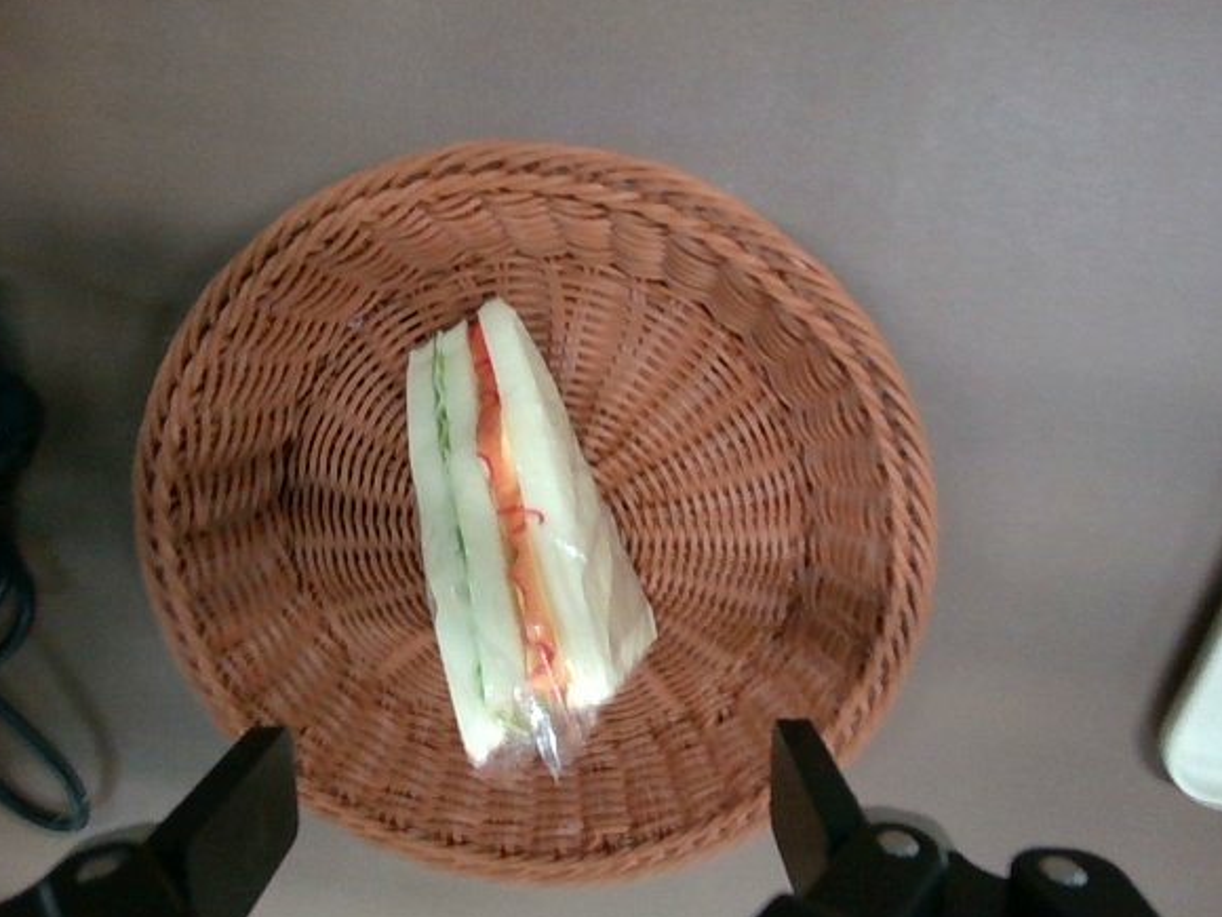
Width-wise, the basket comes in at 11 inches.
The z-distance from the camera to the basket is 12 inches.
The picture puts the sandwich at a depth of 10 inches.
